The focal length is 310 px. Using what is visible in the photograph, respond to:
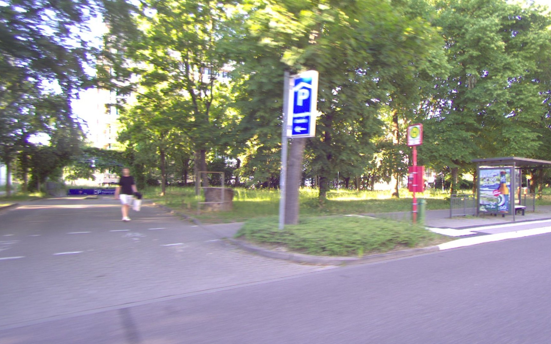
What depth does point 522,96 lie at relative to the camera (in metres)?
16.6

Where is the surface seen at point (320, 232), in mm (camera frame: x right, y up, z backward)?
(943, -1227, -6570)

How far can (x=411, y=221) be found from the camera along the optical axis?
26.9 ft

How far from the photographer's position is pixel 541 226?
34.8ft

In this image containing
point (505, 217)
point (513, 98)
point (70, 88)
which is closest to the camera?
point (505, 217)

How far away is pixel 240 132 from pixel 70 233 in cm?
655

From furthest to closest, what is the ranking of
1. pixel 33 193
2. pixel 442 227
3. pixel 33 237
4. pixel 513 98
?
pixel 33 193
pixel 513 98
pixel 442 227
pixel 33 237

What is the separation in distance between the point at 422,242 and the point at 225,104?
7.20 meters

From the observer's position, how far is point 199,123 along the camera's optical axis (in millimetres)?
13066

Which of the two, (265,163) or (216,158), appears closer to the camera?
(265,163)

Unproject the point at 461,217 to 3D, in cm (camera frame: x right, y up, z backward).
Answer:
(717, -166, -1181)

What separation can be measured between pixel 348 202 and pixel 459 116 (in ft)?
26.7

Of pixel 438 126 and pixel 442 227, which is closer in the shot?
pixel 442 227

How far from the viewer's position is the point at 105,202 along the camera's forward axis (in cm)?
1730

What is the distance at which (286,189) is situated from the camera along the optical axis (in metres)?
7.24

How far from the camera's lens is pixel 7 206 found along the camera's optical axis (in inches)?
571

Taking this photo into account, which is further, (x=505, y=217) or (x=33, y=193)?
(x=33, y=193)

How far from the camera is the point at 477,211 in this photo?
45.7 feet

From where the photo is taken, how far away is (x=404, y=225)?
26.4 feet

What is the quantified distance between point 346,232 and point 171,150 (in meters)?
25.5

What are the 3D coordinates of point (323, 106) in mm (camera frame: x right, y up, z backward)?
(1196, 1558, -7740)

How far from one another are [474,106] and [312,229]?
1579 centimetres

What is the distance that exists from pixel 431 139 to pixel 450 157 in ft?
12.4
